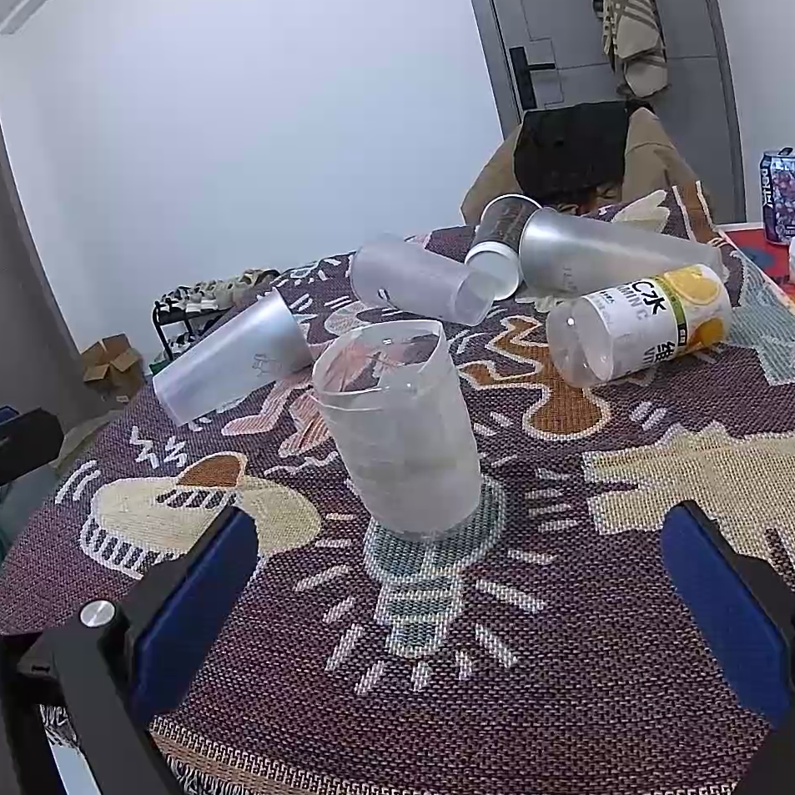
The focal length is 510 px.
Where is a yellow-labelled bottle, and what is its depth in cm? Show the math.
Location: (641, 322)
Edge pixels: (628, 283), (651, 366)
Span in the image = sqrt((651 - 628)^2 + (366 - 283)^2) = 86 px
True span ≈ 6.1 cm
Depth = focal length * true span / span in the image = 510 * 6.1 / 86 = 36.2 cm
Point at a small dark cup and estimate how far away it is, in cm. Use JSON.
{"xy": [499, 243], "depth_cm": 52.8}
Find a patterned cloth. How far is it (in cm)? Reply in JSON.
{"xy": [540, 622], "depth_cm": 20.7}
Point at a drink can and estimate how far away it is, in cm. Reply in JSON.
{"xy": [786, 197], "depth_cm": 49.4}
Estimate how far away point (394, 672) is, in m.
0.20
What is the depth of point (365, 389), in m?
0.24
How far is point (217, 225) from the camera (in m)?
2.04
